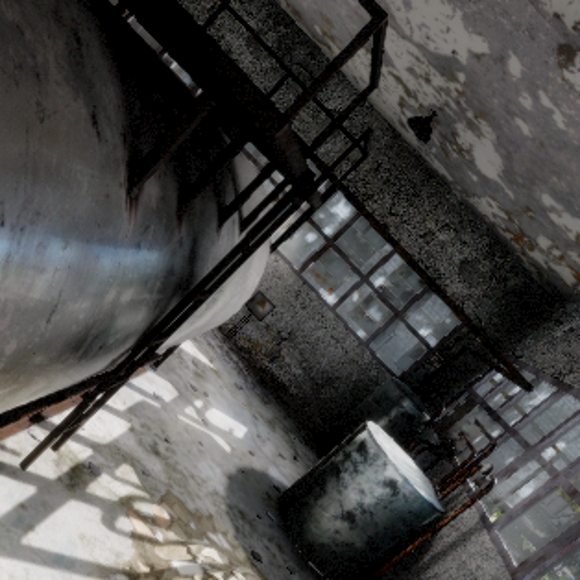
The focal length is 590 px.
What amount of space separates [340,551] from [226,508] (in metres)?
2.19

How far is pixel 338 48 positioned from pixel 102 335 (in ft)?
40.0

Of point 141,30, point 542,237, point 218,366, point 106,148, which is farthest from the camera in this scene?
point 141,30

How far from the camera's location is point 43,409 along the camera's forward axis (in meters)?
6.07

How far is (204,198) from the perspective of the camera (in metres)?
5.39

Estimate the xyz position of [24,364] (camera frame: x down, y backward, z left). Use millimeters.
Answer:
(432, -3195, 1494)

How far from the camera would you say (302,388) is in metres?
16.3

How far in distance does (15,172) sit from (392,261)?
123 ft

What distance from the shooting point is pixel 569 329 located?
12936 millimetres

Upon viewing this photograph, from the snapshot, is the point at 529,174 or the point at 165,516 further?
the point at 529,174

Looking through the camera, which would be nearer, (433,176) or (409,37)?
(409,37)

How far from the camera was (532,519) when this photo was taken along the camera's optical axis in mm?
62744

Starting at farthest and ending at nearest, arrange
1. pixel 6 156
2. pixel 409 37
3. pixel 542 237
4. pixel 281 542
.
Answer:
1. pixel 542 237
2. pixel 409 37
3. pixel 281 542
4. pixel 6 156

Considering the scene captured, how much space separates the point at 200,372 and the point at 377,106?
8.10 m

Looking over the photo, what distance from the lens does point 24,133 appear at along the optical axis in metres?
2.47

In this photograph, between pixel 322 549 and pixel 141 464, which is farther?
pixel 322 549

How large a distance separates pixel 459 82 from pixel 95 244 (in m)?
8.31

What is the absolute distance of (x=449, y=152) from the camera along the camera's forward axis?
13.5 m

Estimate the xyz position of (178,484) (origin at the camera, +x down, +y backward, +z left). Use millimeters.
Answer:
(2745, -7855, 1576)

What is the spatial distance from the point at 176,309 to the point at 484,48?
5901 mm

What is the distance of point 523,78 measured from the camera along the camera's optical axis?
8242 mm

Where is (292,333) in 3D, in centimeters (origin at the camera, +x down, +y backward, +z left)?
(130, -1626, -2)

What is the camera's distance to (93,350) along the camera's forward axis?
13.6 feet
